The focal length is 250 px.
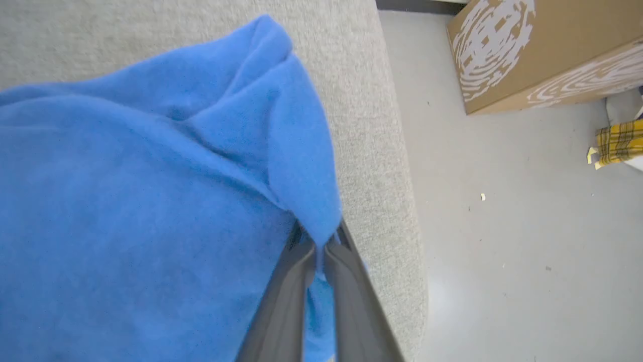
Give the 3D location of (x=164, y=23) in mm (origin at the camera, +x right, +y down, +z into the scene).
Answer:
(-91, -91, 141)

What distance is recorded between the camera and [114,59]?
5.13 inches

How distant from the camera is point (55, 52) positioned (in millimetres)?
122

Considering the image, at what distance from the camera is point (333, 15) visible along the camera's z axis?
179 millimetres

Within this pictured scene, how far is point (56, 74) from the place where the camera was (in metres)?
0.121

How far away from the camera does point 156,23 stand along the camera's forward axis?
13.9cm

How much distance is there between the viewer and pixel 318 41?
170 millimetres

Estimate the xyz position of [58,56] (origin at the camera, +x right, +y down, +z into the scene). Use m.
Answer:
(-0.137, -0.065, 0.122)

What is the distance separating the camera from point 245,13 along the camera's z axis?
0.516 ft

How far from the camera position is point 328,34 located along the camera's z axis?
174mm

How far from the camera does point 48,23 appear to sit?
0.123m
